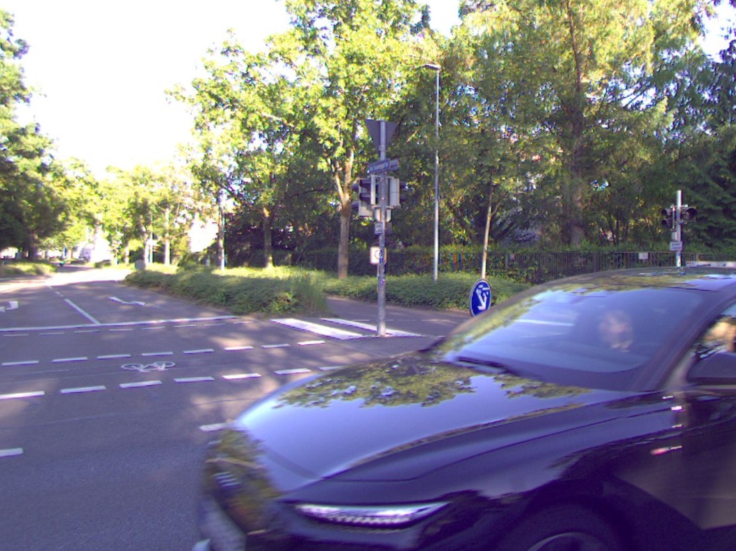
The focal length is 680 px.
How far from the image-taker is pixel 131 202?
80.4 m

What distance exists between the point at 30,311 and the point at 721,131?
23.5 meters

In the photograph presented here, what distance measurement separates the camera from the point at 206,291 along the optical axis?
21.8 meters

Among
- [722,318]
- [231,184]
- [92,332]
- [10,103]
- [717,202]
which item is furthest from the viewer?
[231,184]

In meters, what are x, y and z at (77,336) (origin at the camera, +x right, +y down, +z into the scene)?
(-5.60, 1.13, 13.63)

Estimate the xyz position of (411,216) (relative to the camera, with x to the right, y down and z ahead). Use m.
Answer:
(2.99, -3.93, 47.09)

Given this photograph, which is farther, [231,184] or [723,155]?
[231,184]

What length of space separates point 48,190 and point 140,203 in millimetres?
10711

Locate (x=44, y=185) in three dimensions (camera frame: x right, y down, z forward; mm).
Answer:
(-34283, -9258, 74531)

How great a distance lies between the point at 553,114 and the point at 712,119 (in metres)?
6.04

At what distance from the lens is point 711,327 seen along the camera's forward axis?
4.47 meters

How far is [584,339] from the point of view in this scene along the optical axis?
3.89m

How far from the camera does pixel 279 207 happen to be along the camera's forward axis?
158 ft

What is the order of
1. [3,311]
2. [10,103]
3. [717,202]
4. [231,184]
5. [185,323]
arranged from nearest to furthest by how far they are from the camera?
[185,323] → [3,311] → [717,202] → [10,103] → [231,184]

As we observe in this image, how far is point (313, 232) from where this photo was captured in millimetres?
47801

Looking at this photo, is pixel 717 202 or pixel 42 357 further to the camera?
pixel 717 202

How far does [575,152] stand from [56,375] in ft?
73.6

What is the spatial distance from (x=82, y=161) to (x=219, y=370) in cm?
6797

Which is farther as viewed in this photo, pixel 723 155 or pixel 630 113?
pixel 723 155

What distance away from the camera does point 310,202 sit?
4987 cm

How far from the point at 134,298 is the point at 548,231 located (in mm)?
24444

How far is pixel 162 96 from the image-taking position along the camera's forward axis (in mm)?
28074

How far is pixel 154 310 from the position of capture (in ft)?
61.8
